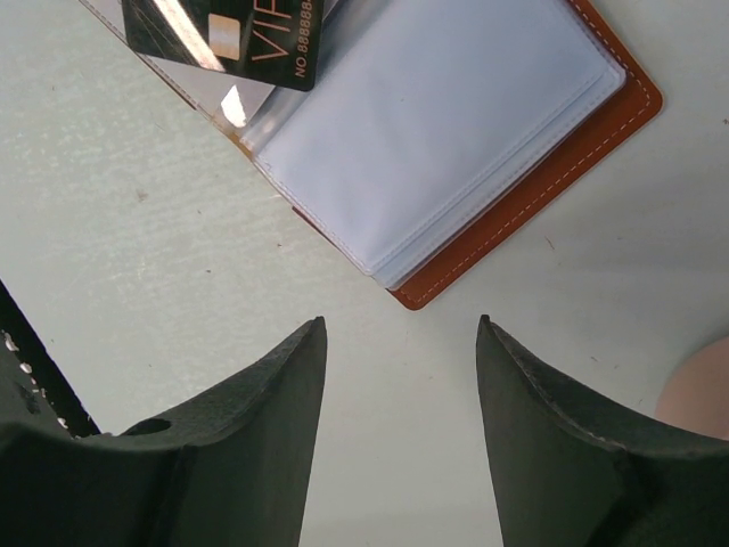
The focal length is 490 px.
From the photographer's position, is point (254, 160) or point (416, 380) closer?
point (254, 160)

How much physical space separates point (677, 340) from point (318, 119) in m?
0.14

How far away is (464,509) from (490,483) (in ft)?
0.07

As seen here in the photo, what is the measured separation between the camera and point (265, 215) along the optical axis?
18.0cm

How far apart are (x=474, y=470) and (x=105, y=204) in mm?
185

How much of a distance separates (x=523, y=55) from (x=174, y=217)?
0.440 ft

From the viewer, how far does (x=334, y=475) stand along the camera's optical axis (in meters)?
0.23

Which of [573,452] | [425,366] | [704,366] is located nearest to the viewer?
[573,452]

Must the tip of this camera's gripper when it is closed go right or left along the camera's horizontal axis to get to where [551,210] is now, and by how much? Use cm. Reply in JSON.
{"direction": "right", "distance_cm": 5.0}

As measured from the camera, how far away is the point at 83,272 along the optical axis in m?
0.21

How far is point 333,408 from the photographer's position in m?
0.21

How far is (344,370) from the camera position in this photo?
0.20m

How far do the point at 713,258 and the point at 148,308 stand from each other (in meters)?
0.21

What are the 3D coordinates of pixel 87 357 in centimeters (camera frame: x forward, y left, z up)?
(23.4, 12.6, -3.8)

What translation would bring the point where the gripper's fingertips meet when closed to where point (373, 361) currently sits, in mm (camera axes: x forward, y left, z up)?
(49, 7, -18)

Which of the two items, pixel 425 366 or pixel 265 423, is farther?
pixel 425 366

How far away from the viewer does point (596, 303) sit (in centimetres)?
16.4

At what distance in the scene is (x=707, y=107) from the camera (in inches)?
5.16

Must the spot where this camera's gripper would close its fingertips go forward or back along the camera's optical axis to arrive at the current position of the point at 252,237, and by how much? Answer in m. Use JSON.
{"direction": "forward", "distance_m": 0.037}

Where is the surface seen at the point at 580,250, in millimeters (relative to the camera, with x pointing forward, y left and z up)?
(157, -72, 8)

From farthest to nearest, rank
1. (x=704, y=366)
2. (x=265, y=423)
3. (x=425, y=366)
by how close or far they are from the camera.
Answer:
(x=425, y=366) → (x=704, y=366) → (x=265, y=423)

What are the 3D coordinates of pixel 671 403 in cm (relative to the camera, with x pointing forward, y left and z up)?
(15.8, -10.4, -4.4)

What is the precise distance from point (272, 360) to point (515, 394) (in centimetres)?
5.2

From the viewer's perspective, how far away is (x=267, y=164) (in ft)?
0.52

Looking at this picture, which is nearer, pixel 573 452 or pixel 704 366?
pixel 573 452

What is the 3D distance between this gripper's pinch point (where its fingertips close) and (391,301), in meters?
0.04

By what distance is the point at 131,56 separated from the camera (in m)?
0.17
